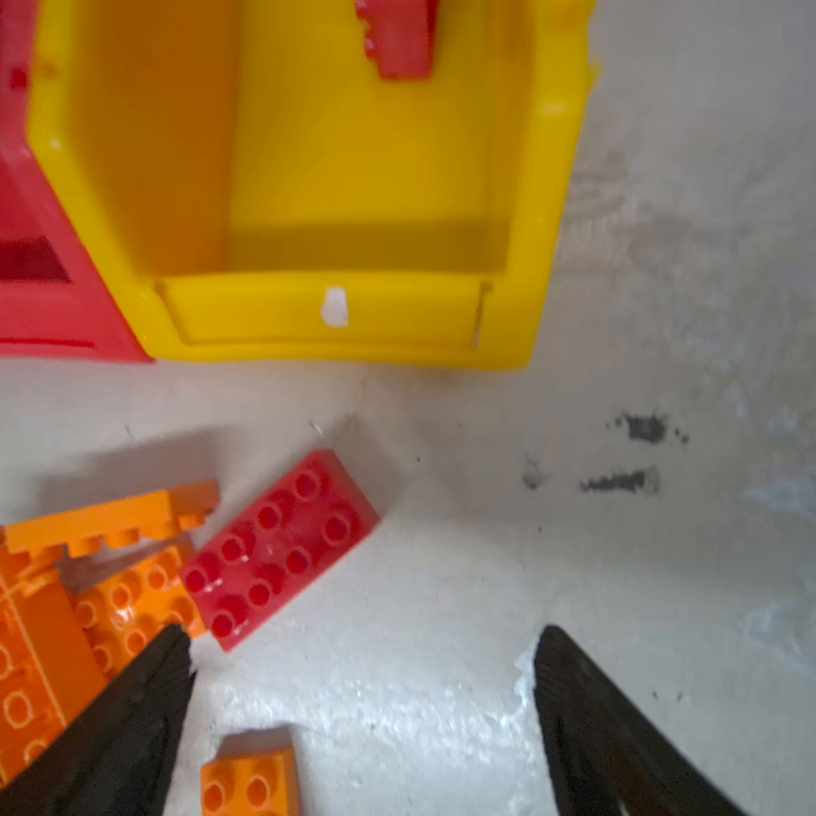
**Using top-left origin pixel coordinates, which of the red lego at column 281, row 545 or the orange brick at column 249, row 783 has the maximum vertical coordinate?**
the orange brick

**Were the photo printed and hung upside down on a wall, which of the orange brick at column 249, row 783 or the red lego at column 281, row 545 would be seen nearer the ceiling?**
the orange brick

**If a spotlight crossed the photo starting at the right edge, would it light the red lego at column 281, row 545 before or after lighting the centre?**
after

